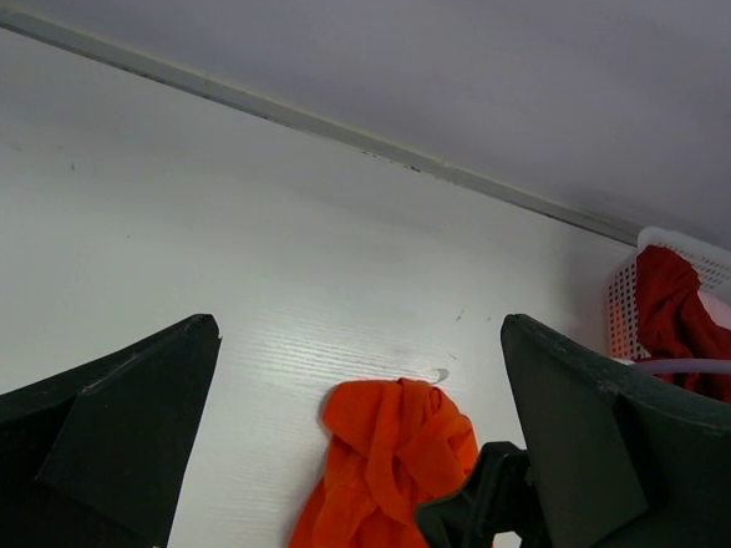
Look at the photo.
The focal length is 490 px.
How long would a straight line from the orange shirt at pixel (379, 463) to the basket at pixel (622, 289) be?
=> Roughly 17.0 inches
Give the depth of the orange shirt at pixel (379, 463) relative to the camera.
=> Roughly 17.4 inches
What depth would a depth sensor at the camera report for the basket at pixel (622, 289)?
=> Roughly 26.0 inches
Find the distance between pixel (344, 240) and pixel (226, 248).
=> Roughly 5.5 inches
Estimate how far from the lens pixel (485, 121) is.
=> Roughly 24.4 inches
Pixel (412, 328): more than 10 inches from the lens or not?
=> Yes
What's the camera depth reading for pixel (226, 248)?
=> Roughly 21.2 inches
